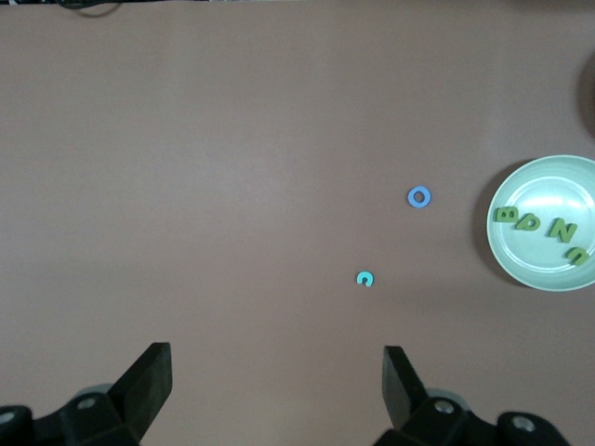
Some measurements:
Straight-line distance, the spot at (379, 204) to the spot at (484, 266)? Report lengths in mm. Format: JSON

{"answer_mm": 189}

Tell me the distance between the camera and the spot at (484, 266). Report lengths in mm. Format: JSON

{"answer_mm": 561}

Checking: how far is the spot at (485, 241) from my camera right now? Report lengths in mm. Format: JSON

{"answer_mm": 558}

what is distance of the spot at (128, 49) to the camera
Report lengths in mm. Format: JSON

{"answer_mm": 609}

